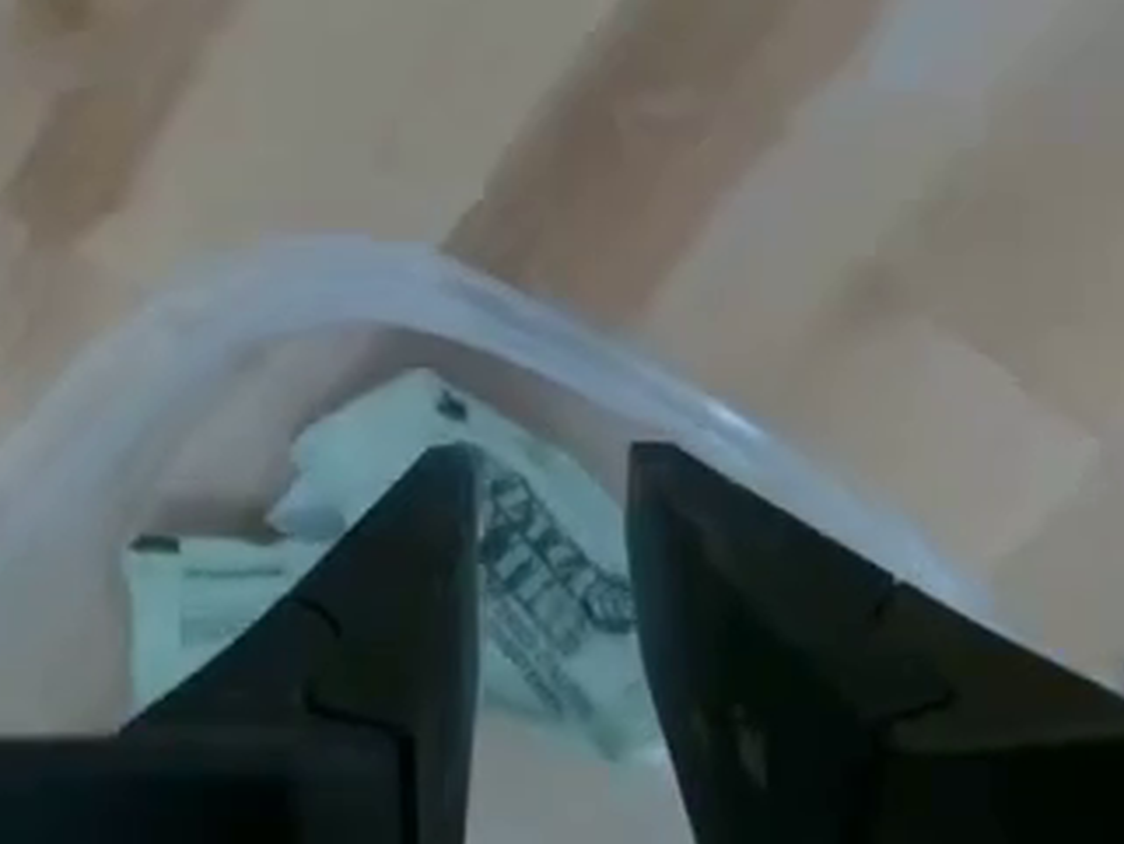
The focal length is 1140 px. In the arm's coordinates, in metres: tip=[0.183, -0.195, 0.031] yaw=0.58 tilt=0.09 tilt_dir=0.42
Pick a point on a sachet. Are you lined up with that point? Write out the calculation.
Sachet: at (512, 513)
Going straight down, the gripper lands at: (492, 335)
Offset right in the image ≈ 0.002 m
Offset up in the image ≈ -0.021 m
Image right, in the arm's axes = (cos(yaw), sin(yaw)) = (cos(0.58), sin(0.58)) = (0.836, 0.548)
Image up, in the arm's axes = (-sin(yaw), cos(yaw)) = (-0.548, 0.836)
Move = offset right × image right + offset up × image up = 0.002 × (0.836, 0.548) + (-0.021) × (-0.548, 0.836) = (0.013, -0.016) m
Target = tip + move = (0.183, -0.195) + (0.013, -0.016) = (0.196, -0.211) m
Length of the move = √(0.013² + (-0.016)²) = 0.021 m
Lined up (within 0.02 m)? 0.021 ≥ 0.02, so no
